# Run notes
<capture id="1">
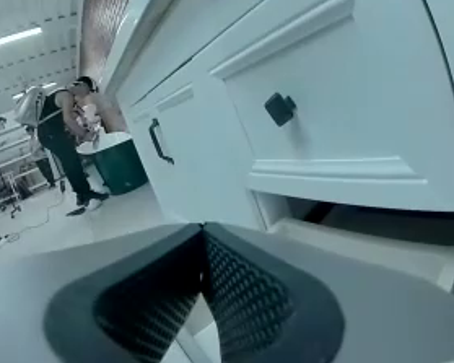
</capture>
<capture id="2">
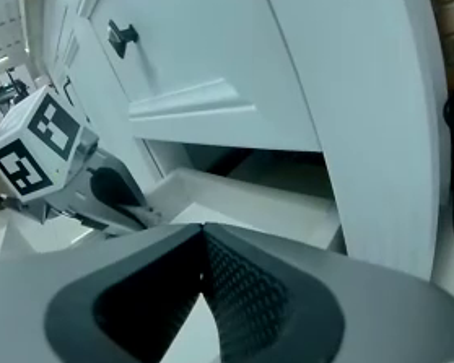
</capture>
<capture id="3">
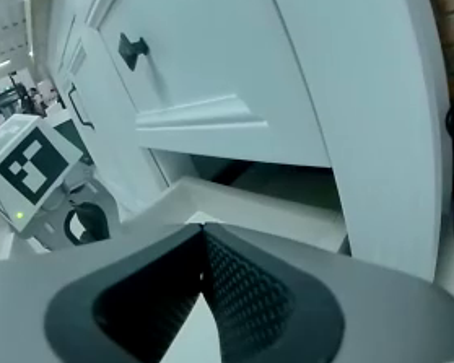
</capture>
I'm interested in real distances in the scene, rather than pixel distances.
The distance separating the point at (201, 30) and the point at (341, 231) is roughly 17.9 centimetres.
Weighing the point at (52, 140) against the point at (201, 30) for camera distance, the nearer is the point at (201, 30).
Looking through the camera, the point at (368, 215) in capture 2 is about 12.9 centimetres away.
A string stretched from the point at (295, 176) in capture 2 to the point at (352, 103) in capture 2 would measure 35.0 centimetres.
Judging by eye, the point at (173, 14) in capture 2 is 13.2 centimetres from the camera.
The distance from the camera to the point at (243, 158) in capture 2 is 48.1 centimetres.
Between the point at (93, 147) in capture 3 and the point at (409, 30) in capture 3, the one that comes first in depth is the point at (409, 30) in capture 3.
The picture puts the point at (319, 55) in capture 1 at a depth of 18.8 centimetres.
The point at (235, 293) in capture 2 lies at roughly 9.4 centimetres from the camera.
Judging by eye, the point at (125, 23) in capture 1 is 37.4 centimetres from the camera.
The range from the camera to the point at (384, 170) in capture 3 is 10.9 centimetres.
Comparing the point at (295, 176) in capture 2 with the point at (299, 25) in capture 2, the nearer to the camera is the point at (299, 25) in capture 2.
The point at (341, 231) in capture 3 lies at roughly 19.1 centimetres from the camera.
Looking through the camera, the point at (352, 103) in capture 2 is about 9.5 centimetres away.
